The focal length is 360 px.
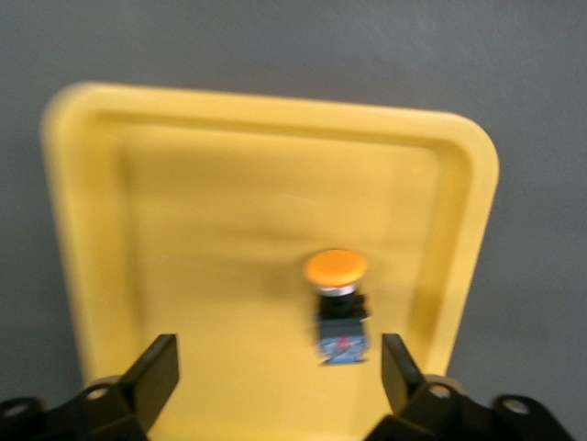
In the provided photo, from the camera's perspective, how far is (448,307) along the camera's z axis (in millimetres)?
242

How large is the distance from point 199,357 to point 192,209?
130 millimetres

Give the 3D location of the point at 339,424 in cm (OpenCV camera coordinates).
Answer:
(3.9, 17.8, 31.2)

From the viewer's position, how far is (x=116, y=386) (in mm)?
113

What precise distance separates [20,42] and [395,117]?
23.4cm

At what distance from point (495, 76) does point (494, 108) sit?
19 mm

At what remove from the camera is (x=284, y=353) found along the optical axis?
288 millimetres

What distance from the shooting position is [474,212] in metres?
0.217

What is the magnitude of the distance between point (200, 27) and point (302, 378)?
0.268 meters

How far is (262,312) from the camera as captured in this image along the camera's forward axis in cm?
27.6

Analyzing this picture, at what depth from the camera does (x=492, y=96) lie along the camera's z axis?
21.5 centimetres

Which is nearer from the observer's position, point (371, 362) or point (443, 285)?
point (443, 285)

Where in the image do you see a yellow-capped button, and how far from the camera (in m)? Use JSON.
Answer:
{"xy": [337, 303], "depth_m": 0.239}

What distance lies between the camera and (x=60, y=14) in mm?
212

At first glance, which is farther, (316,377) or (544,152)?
(316,377)

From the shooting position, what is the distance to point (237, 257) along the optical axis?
260 mm

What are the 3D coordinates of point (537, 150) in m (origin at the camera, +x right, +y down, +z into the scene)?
(0.154, -0.046, 0.224)

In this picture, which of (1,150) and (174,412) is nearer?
(1,150)
